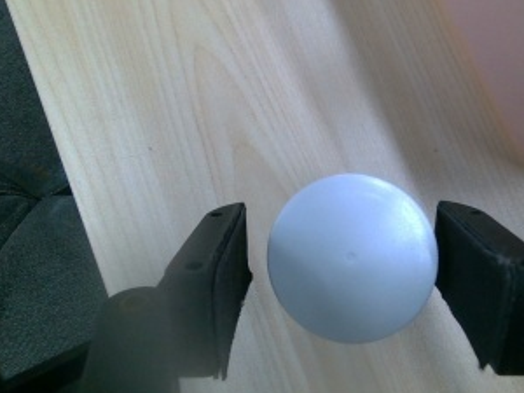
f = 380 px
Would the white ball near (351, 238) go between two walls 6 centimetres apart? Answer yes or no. yes
